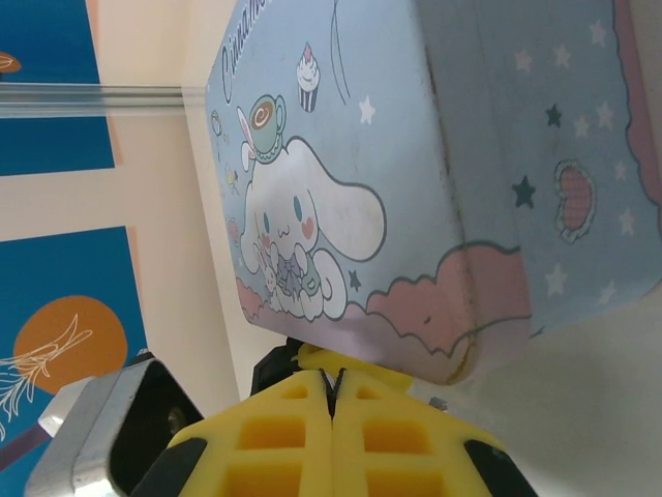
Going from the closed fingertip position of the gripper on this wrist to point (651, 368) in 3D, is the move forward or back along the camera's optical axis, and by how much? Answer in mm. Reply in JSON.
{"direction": "forward", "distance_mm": 19}

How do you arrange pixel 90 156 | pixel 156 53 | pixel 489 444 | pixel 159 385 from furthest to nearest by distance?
pixel 90 156 > pixel 156 53 > pixel 159 385 > pixel 489 444

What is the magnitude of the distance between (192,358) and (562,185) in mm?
747

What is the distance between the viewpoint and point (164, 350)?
717 millimetres

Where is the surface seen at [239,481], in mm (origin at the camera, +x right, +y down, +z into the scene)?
(-13, 35, 60)

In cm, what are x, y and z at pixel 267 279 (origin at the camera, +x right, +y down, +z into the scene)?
(-2.4, 1.3, 16.4)

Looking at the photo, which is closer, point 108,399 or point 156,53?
point 108,399

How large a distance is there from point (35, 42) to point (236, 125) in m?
0.609

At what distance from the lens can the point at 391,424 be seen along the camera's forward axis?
72 mm

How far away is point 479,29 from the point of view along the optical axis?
0.071 m

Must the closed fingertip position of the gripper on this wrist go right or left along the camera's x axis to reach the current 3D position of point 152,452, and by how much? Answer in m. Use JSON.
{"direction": "left", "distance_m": 0.051}

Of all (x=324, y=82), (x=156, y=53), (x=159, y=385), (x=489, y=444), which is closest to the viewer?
(x=489, y=444)

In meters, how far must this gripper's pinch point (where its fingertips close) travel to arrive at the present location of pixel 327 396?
0.017

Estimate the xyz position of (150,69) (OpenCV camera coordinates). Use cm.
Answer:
(-30.4, -30.4, 69.0)

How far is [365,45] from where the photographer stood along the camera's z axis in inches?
3.08

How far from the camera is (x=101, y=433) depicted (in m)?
0.103

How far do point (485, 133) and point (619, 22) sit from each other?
0.057 meters

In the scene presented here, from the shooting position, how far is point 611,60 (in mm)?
90

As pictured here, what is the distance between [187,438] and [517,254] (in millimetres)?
64

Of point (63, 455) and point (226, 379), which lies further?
point (226, 379)

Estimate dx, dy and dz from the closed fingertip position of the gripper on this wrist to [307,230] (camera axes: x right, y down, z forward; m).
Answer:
(-0.007, -0.039, 0.026)

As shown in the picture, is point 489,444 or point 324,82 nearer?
point 489,444

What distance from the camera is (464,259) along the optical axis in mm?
68

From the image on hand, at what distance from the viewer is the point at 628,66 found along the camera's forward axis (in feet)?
0.306

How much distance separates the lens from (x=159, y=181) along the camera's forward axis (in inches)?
29.73

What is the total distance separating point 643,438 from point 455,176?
0.111 metres
